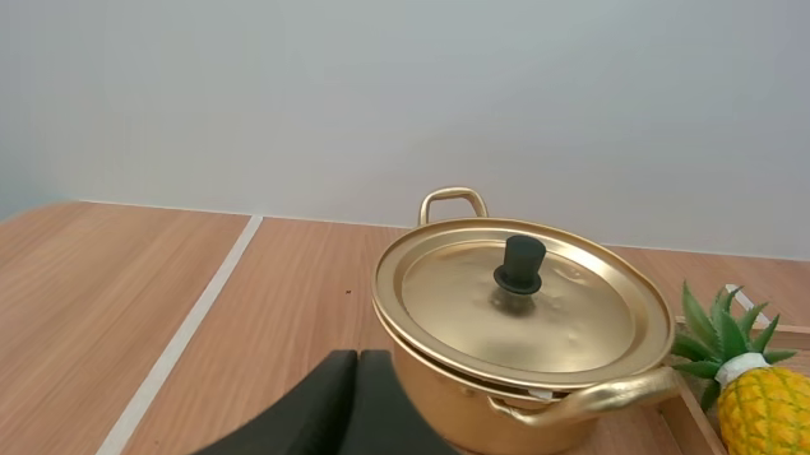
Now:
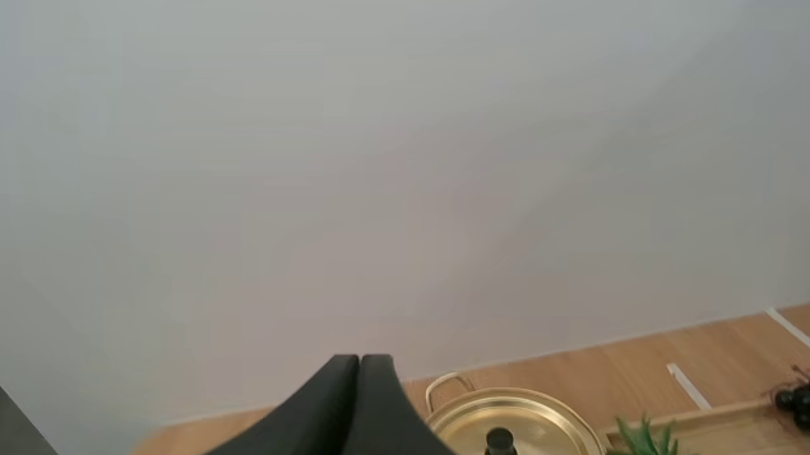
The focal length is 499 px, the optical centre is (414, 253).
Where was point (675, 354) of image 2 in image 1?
[737, 277]
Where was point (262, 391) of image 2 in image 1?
[208, 187]
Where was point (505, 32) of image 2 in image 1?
out of view
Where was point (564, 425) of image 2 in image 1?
[613, 278]
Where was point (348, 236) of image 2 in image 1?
out of view
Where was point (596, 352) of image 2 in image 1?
[635, 253]
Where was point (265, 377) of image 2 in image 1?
[218, 168]
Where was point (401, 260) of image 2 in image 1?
[435, 42]
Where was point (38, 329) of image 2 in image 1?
out of view
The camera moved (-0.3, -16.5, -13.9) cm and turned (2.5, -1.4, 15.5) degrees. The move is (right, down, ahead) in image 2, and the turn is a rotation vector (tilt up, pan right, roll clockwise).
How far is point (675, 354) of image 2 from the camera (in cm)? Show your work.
Match in image 1: (737, 277)
Lens distortion: small
With the camera's turn undone = (737, 277) rotated by (-2.5, 1.4, -15.5) degrees = (752, 209)
Shift in y = 209 - 354 = -145 px
Pixels from centre = 209 - 253 = -44 px
Depth = (focal length * move down - pixels from centre * move ahead) / shift = (499 * (-16.5) - (-44) * (-13.9)) / (-145) = (-8233.5 - 611.6) / (-145) = -8845.1 / (-145) = 61.0 cm
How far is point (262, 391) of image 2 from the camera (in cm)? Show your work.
Match in image 1: (208, 187)
Lens distortion: small
With the camera's turn undone = (208, 187) rotated by (-2.5, 1.4, -15.5) degrees = (215, 264)
Shift in y = 264 - 391 = -127 px
Pixels from centre = 264 - 253 = 11 px
Depth = (focal length * move down - pixels from centre * move ahead) / shift = (499 * (-16.5) - 11 * (-13.9)) / (-127) = (-8233.5 - (-152.9)) / (-127) = -8080.6 / (-127) = 63.6 cm
